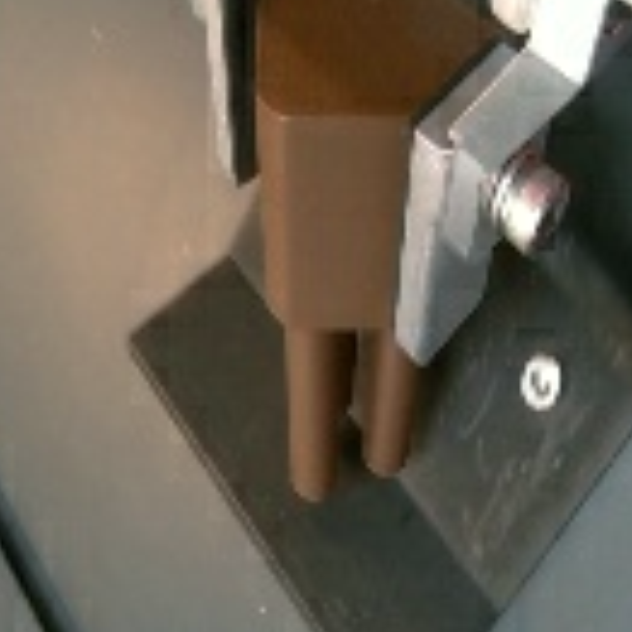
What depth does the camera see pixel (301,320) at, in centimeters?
14.4 cm
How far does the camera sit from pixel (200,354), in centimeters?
23.1 cm
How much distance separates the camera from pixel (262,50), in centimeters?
12.5 cm
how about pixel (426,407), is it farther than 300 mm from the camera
No
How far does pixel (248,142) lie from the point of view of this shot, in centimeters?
15.4 cm
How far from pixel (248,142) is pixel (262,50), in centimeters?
3.0 cm
